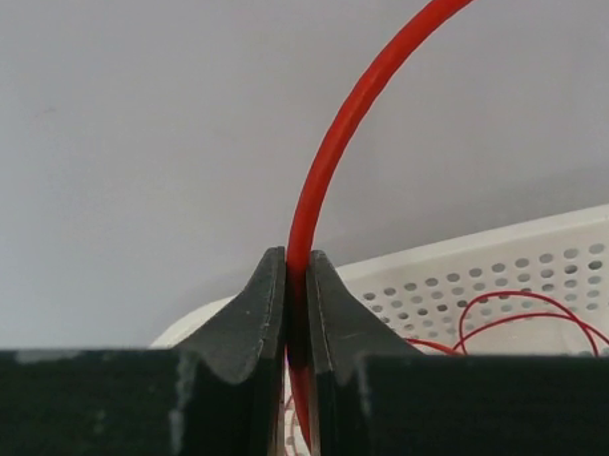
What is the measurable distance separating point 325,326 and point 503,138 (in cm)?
20.7

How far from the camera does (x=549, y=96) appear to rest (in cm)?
24.4

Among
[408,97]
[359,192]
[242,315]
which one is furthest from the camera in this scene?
[359,192]

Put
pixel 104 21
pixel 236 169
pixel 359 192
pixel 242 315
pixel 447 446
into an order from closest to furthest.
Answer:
pixel 447 446 < pixel 242 315 < pixel 104 21 < pixel 236 169 < pixel 359 192

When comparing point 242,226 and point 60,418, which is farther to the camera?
point 242,226

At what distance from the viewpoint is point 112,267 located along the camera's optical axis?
1.050 feet

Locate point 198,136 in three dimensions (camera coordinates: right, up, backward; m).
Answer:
(-0.050, 0.043, -0.243)

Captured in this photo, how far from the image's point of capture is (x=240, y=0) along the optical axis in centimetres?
19.2

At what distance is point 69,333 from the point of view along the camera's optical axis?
1.249 feet

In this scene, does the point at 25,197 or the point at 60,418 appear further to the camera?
the point at 25,197

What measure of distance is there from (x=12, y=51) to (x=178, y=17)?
0.068m

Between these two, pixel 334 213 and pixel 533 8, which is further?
pixel 334 213

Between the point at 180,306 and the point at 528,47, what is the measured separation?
0.267 m

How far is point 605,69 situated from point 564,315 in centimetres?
13.1

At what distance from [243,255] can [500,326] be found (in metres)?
0.160

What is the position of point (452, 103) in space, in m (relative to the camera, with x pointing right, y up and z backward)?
(0.069, 0.059, -0.241)

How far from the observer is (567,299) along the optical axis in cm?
29.2

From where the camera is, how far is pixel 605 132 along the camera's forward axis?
26.7 centimetres

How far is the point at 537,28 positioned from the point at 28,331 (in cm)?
37.2

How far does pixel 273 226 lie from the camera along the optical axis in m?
0.303

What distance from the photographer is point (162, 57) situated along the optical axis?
0.208 meters

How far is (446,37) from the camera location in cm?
21.3

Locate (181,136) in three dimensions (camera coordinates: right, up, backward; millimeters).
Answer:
(-58, 43, -242)
